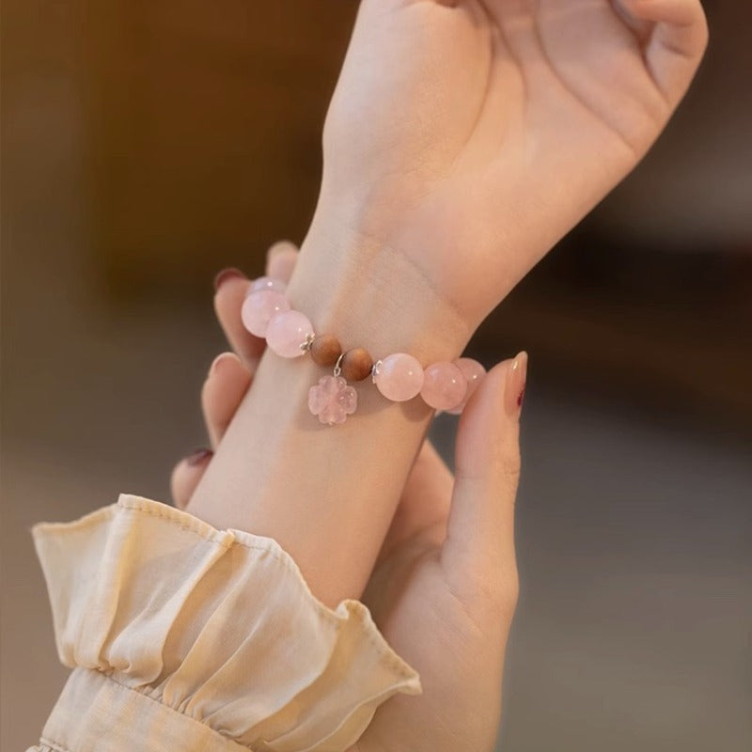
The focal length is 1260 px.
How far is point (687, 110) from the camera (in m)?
0.43
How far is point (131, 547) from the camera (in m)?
0.34
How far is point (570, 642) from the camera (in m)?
0.45
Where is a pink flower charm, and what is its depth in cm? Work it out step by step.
Pixel: (332, 399)
Edges: (308, 395), (357, 404)
Span in the image = sqrt((357 - 308)^2 + (404 - 395)^2) = 50 px
Actual span ≈ 1.4 cm
Distance from the camera = focal length * actual span / span in the image = 1260 * 1.4 / 50 = 35.3 cm
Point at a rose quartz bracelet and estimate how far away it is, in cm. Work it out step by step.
Pixel: (352, 361)
Edges: (241, 314), (464, 404)
Span in the image = sqrt((464 - 241)^2 + (404 - 314)^2) = 240 px
Actual span ≈ 6.8 cm
Distance from the camera = focal length * actual span / span in the image = 1260 * 6.8 / 240 = 35.7 cm
